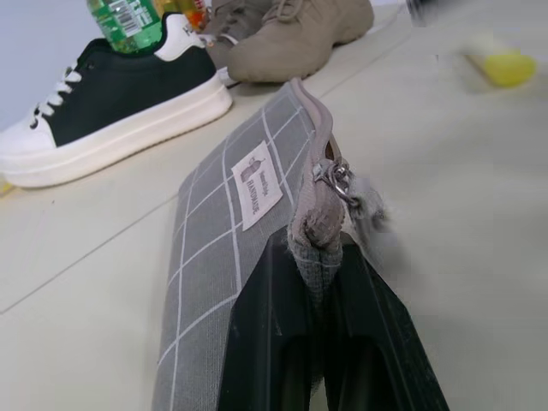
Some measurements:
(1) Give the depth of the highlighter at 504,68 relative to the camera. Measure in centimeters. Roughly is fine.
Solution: It's 26 centimeters away.
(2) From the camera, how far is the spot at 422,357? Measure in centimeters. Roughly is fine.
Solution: The camera is 6 centimeters from the spot at 422,357.
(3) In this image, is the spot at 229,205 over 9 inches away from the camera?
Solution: Nope.
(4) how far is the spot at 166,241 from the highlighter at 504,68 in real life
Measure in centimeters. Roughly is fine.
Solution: I get 29 centimeters.
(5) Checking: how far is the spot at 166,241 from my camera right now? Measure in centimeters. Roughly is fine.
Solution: Depth: 23 centimeters.
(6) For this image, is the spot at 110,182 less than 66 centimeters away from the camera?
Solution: Yep.
